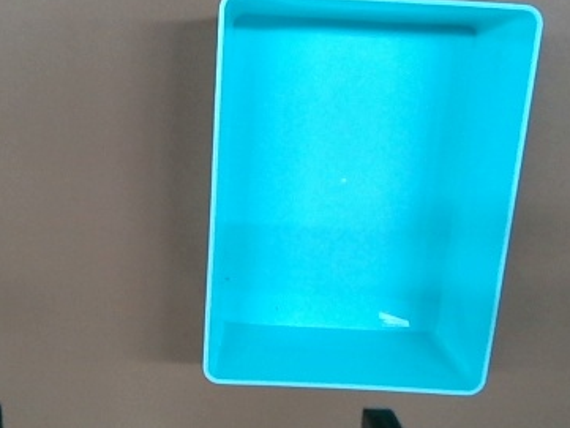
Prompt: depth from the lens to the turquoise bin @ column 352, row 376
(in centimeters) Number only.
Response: 54.5

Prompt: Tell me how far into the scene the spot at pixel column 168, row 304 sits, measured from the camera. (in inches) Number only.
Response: 23.5

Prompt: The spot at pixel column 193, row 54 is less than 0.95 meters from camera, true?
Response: Yes

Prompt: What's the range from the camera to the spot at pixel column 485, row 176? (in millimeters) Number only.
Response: 545

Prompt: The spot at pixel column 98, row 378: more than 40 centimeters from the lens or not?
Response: Yes

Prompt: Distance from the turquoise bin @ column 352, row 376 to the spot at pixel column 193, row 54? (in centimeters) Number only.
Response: 31.7

